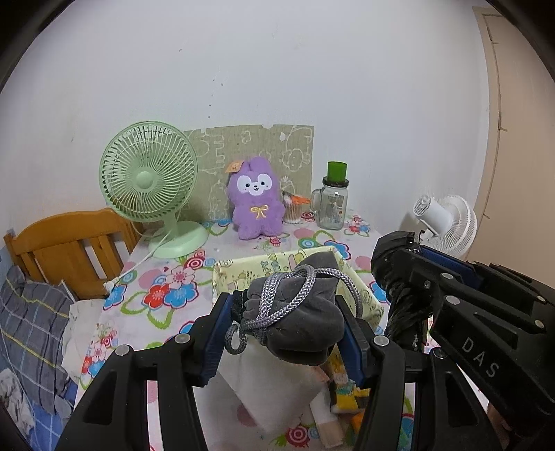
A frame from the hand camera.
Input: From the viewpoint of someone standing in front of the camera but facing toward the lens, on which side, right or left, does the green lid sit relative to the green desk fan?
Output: left
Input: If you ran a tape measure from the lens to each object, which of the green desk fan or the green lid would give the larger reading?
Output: the green lid
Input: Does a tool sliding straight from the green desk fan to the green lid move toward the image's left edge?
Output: no
